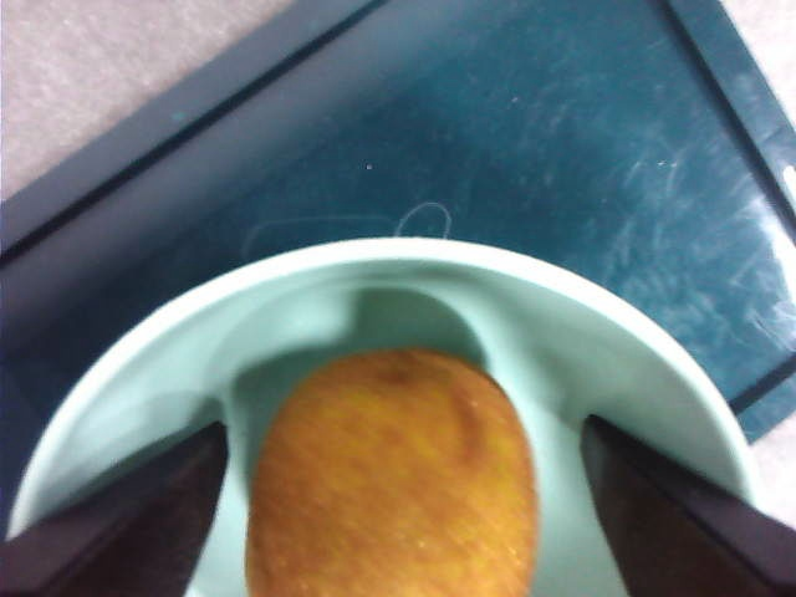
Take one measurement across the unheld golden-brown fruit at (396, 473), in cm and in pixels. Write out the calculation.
Real size ≈ 5.2 cm
Opposite edges: (256, 473), (531, 473)
Apparent size = 531 - 256 = 275 px
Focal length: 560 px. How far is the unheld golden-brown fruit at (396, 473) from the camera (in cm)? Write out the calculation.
Distance from the camera = focal length · real size / apparent size = 560 · 5.2 / 275 = 10.6 cm
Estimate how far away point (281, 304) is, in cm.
11.9
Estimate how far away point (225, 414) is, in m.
0.129
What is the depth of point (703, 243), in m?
0.156
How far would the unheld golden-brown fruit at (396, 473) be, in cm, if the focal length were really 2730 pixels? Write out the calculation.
Distance from the camera = focal length · real size / apparent size = 2730 · 5.2 / 275 = 51.6 cm
